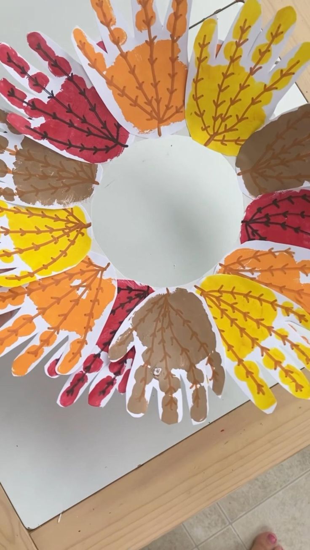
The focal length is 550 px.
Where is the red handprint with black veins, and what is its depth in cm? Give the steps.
Location: (100, 355)
Edge pixels: (71, 404), (139, 284)
Size in pixels = √((139 − 71)² + (404 − 284)²) = 138 px
Physical size ≈ 13.7 cm
Depth = focal length × physical size ÷ size in pixels = 550 × 13.7 ÷ 138 = 54.6 cm
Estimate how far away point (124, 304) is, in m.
0.557
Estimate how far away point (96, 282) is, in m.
0.552
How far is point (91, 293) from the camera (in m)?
0.549
